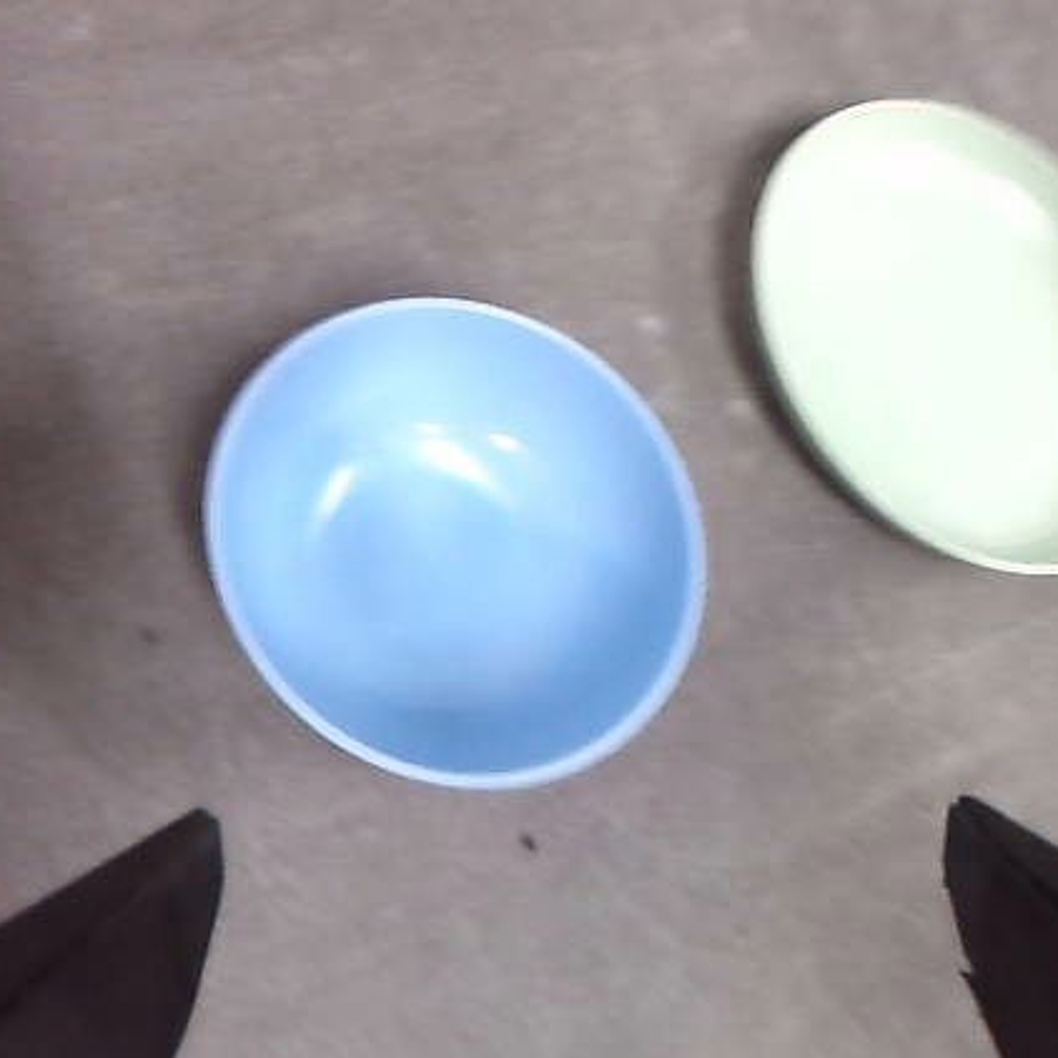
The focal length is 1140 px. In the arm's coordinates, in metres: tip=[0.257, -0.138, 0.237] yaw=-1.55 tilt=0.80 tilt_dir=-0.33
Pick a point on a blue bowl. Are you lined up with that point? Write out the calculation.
Blue bowl: at (457, 537)
Where the gripper would land if it went straight down: (328, 953)
Error right in the picture ~ 0.028 m
Error up in the picture ~ 0.121 m
Picture right, in the arm's axes = (cos(yaw), sin(yaw)) = (cos(-1.55), sin(-1.55)) = (0.021, -1.000)
Picture up, in the arm's axes = (-sin(yaw), cos(yaw)) = (1.000, 0.021)
Move = error right * picture right + error up * picture up = 0.028 * (0.021, -1.000) + 0.121 * (1.000, 0.021) = (0.122, -0.025) m
Goal = tip + move = (0.257, -0.138) + (0.122, -0.025) = (0.379, -0.163) m
Distance to move = sqrt(0.122**2 + (-0.025)**2) = 0.125 m
Lined up (within 0.02 m)? 0.125 >= 0.02, so no
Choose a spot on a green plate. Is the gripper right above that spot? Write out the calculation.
Green plate: at (971, 334)
Where the gripper would land if it went straight down: (328, 953)
Error right in the picture ~ 0.238 m
Error up in the picture ~ 0.242 m
Picture right, in the arm's axes = (cos(yaw), sin(yaw)) = (cos(-1.55), sin(-1.55)) = (0.021, -1.000)
Picture up, in the arm's axes = (-sin(yaw), cos(yaw)) = (1.000, 0.021)
Move = error right * picture right + error up * picture up = 0.238 * (0.021, -1.000) + 0.242 * (1.000, 0.021) = (0.247, -0.233) m
Goal = tip + move = (0.257, -0.138) + (0.247, -0.233) = (0.504, -0.371) m
Distance to move = sqrt(0.247**2 + (-0.233)**2) = 0.340 m
Lined up (within 0.02 m)? 0.340 >= 0.02, so no
